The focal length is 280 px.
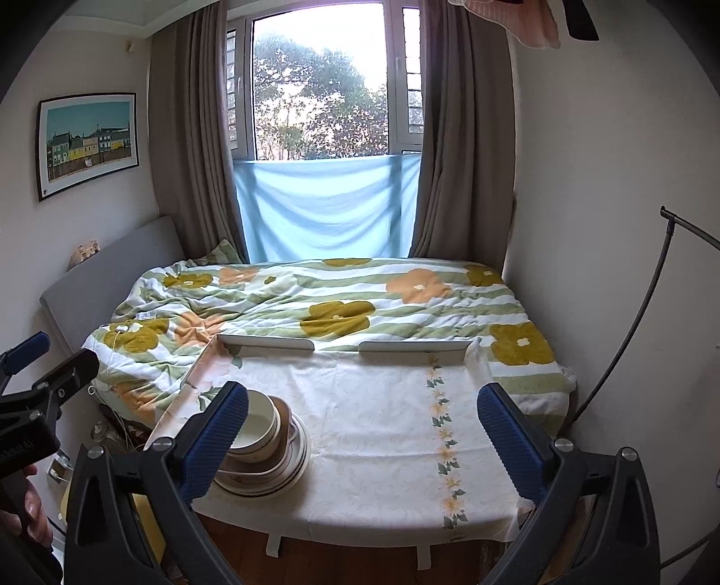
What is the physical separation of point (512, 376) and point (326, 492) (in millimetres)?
672

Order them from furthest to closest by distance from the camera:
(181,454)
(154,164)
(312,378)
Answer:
(154,164), (312,378), (181,454)

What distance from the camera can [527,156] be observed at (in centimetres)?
106.0

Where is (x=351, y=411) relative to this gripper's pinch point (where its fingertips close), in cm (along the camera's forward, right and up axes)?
(36.5, -1.8, -15.8)

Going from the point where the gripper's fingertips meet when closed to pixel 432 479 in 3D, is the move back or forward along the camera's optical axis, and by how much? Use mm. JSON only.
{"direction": "forward", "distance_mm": 235}

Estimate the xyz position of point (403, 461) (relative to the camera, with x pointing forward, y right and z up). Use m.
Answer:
(0.398, 0.070, -0.250)

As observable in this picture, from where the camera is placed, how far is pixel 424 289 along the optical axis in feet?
4.036

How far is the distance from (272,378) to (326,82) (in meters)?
1.657

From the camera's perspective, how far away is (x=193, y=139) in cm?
121.4

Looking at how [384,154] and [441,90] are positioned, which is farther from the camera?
[384,154]

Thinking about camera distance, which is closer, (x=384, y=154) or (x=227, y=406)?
(x=227, y=406)

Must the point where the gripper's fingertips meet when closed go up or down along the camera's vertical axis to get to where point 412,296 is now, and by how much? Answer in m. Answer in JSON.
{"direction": "up", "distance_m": 0.085}

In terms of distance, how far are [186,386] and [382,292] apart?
0.896m

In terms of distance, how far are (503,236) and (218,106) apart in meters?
1.845

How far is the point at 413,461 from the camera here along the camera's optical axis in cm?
39.7

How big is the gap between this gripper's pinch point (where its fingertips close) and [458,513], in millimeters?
349

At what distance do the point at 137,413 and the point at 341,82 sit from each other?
1.940m

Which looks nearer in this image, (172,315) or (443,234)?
(172,315)

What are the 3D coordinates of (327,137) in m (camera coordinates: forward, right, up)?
(1.440, -0.201, 1.035)

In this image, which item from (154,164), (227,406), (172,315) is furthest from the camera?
(154,164)

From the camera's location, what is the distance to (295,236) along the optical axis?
5.687 feet

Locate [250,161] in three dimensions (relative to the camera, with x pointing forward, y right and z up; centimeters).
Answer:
(148.0, -69.5, 92.6)

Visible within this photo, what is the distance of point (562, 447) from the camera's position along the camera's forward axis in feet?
0.213

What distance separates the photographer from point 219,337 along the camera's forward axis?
25.34 inches

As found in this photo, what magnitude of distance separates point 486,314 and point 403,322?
1.190 ft

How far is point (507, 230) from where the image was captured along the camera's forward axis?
1.374m

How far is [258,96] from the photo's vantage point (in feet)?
4.162
